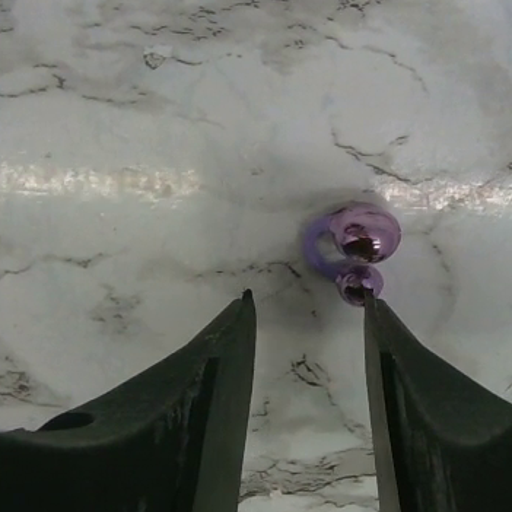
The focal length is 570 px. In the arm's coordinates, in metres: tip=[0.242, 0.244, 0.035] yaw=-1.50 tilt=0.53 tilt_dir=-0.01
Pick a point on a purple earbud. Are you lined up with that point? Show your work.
Purple earbud: at (365, 232)
Going straight down, the gripper lands at: (307, 282)
Gap right in the image: about 0.016 m
Gap up in the image: about 0.018 m
Image right, in the arm's axes = (cos(yaw), sin(yaw)) = (cos(-1.50), sin(-1.50)) = (0.071, -0.997)
Image up, in the arm's axes = (-sin(yaw), cos(yaw)) = (0.997, 0.071)
Move = gap right * image right + gap up * image up = 0.016 * (0.071, -0.997) + 0.018 * (0.997, 0.071) = (0.019, -0.015) m
New position = tip + move = (0.242, 0.244) + (0.019, -0.015) = (0.261, 0.229) m
Length of the move = sqrt(0.019^2 + (-0.015)^2) = 0.024 m
Lined up (within 0.02 m)? 0.024 >= 0.02, so no
